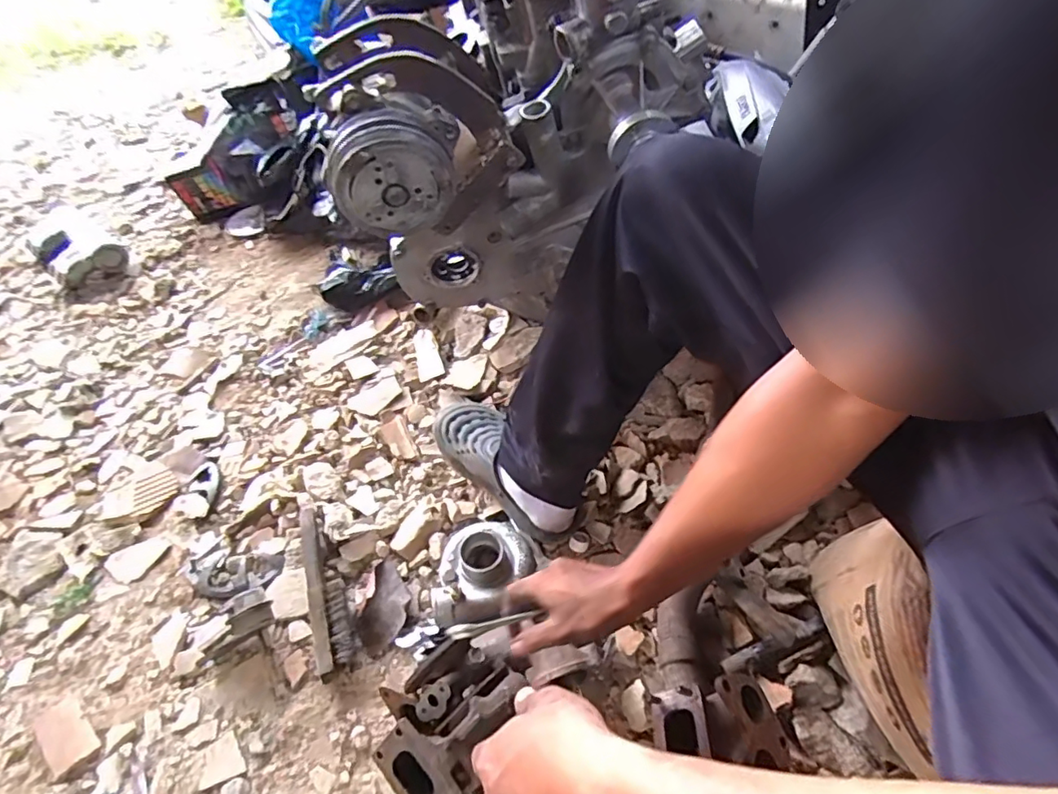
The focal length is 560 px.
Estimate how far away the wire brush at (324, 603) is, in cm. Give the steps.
Opposite edges: (311, 505), (333, 674)
Actual span across the view: about 23.5 cm
Span in pixels = sqrt((333 - 311)^2 + (674 - 505)^2) = 170 px
Depth = focal length * actual span / span in pixels = 560 * 23.5 / 170 = 77.4 cm
